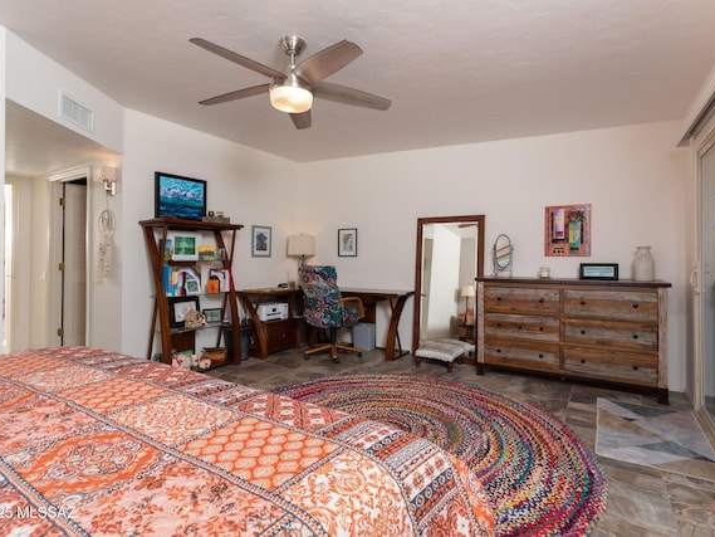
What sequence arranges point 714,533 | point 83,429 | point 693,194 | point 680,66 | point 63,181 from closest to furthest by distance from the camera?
point 83,429 < point 714,533 < point 680,66 < point 693,194 < point 63,181

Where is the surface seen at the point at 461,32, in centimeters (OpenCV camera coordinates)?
(62, -140, 231)

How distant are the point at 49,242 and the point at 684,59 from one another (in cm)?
625

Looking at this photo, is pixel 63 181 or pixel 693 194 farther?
pixel 63 181

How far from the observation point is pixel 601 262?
3807mm

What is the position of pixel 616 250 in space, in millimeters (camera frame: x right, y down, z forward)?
(2520, -171, 3755)

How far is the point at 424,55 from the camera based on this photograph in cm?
258

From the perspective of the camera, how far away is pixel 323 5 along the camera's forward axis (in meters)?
2.10

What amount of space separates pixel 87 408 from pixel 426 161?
14.0 ft

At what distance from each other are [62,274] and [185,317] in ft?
6.42

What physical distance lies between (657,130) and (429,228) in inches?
93.9

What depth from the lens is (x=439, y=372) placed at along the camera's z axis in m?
4.00

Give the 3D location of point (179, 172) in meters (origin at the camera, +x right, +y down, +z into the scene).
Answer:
(-1.85, -0.99, 4.13)

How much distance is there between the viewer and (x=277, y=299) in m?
5.05

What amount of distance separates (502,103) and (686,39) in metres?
1.26

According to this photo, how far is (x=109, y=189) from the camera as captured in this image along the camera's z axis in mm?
3788

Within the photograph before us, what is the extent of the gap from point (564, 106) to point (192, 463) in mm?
3717

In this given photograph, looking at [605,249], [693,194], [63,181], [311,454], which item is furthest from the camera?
[63,181]

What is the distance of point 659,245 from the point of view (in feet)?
11.8

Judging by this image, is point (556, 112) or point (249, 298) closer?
point (556, 112)

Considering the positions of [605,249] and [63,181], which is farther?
[63,181]

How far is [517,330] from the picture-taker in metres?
3.78

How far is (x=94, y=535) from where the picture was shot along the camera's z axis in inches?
23.9
